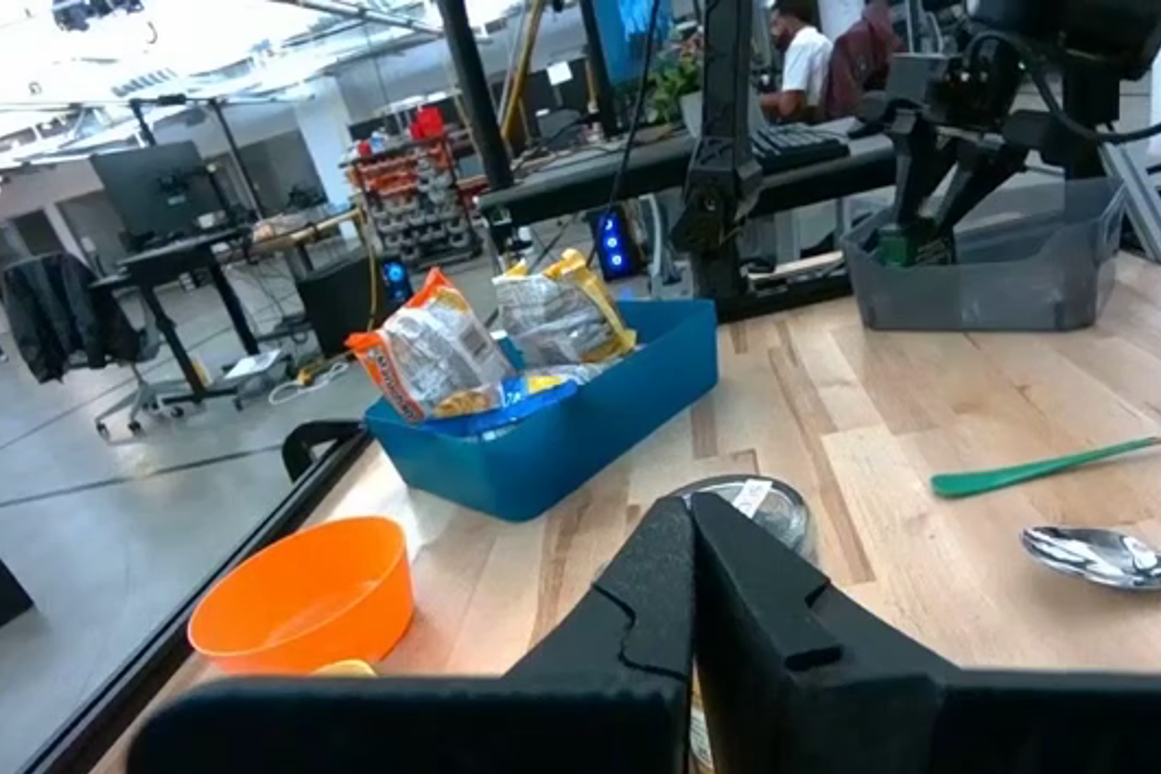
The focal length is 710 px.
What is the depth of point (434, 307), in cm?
57.7
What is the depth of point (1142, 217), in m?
0.606
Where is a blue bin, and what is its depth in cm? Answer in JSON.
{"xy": [547, 427], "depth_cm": 47.3}
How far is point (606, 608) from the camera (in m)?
0.069
